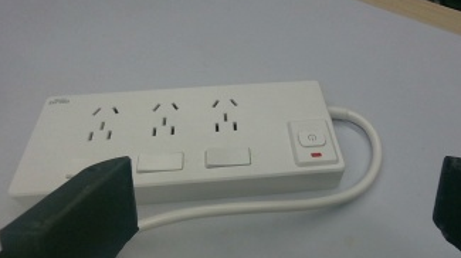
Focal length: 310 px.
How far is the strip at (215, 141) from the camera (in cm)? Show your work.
True size ≈ 21.4 cm
Endpoints: (23, 154), (335, 134)
Apparent size = √((335 − 23)² + (154 − 134)²) = 313 px
Distance from the camera = focal length × true size / apparent size = 310 × 21.4 / 313 = 21.2 cm
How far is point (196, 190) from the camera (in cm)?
20.4
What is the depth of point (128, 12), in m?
0.356
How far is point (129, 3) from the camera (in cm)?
36.7
